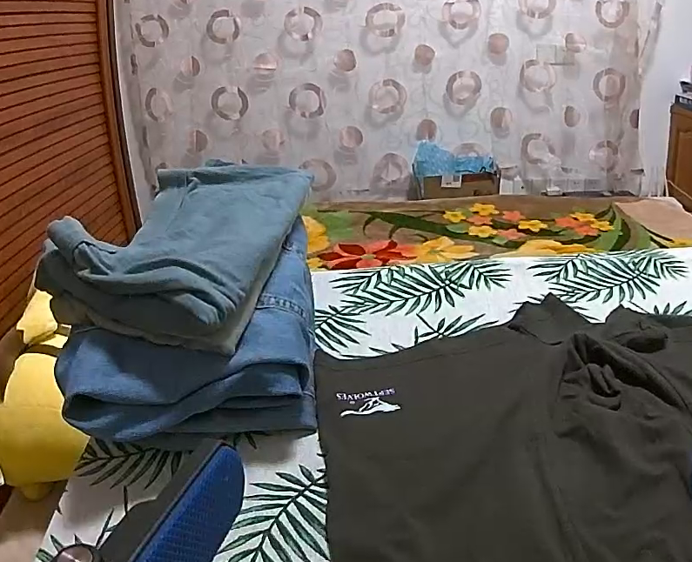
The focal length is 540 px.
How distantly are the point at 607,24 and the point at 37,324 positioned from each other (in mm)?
2131

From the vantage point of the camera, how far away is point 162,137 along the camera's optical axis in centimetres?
215.4

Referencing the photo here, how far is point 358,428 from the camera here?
0.332 metres

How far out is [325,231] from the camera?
4.488 feet

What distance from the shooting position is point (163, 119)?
2120mm

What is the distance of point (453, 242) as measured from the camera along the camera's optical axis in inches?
50.03

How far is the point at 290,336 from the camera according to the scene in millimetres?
330

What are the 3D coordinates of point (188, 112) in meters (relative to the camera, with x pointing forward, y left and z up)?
(2.102, 0.676, 0.685)

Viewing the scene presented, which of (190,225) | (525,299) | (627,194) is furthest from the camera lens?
(627,194)

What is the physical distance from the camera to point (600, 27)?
1.802 m

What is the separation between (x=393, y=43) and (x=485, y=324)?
178.6cm

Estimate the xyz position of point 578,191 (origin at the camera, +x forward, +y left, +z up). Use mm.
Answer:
(2073, -953, 381)

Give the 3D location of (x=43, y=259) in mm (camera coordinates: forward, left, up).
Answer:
(314, 201, 15)

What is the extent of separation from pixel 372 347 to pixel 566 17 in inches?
76.70

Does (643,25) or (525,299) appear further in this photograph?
(643,25)

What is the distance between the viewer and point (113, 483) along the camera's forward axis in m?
0.309

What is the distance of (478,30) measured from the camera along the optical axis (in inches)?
74.41

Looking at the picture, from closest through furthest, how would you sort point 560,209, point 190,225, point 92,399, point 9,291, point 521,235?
point 92,399 < point 190,225 < point 9,291 < point 521,235 < point 560,209

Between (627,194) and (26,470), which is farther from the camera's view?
(627,194)

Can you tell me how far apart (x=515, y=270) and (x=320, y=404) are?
0.836 feet

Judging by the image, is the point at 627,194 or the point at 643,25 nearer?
the point at 643,25

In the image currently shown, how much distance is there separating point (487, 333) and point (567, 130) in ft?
6.170

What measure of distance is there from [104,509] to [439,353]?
0.860 feet
